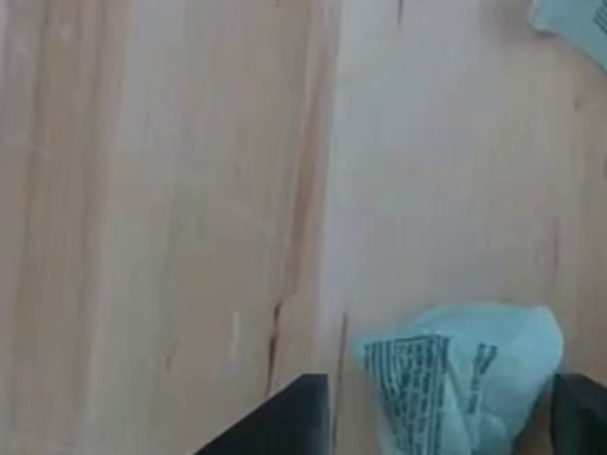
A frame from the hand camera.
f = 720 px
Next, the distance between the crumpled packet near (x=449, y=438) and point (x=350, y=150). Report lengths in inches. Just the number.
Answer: 2.0
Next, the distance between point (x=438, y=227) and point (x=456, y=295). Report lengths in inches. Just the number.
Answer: 0.5
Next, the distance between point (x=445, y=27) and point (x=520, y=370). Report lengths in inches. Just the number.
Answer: 2.3
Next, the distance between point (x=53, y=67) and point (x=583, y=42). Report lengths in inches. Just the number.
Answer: 4.0
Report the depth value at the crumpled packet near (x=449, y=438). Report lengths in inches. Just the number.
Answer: 4.0
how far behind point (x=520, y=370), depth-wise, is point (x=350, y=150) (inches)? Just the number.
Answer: 0.8
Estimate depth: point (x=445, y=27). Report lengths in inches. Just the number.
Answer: 4.8
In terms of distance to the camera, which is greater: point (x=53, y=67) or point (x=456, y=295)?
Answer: point (x=53, y=67)
